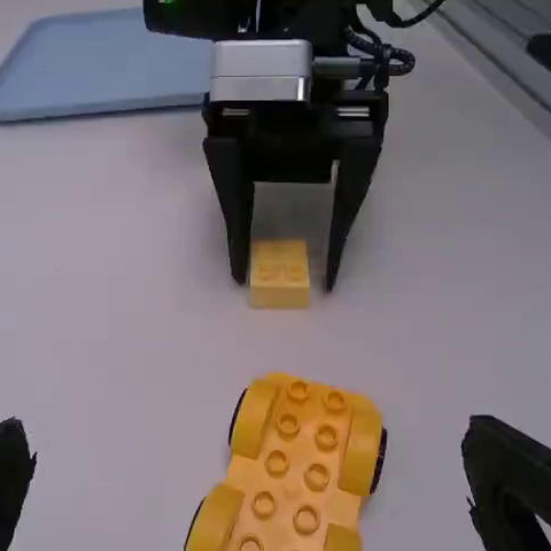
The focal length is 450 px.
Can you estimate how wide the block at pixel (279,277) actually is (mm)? 32 mm.
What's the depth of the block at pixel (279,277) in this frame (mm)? 248 mm.
